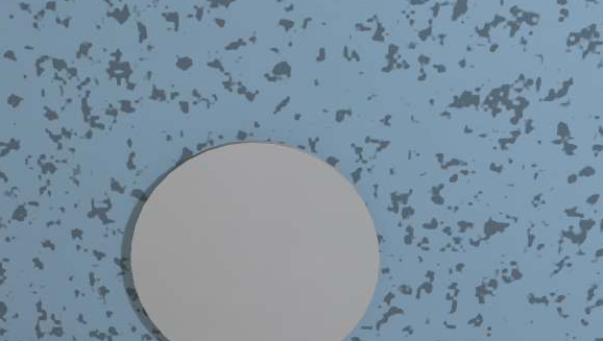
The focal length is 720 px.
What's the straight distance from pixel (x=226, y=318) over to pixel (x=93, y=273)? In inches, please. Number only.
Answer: 2.2
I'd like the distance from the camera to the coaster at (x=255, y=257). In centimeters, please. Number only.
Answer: 27.2
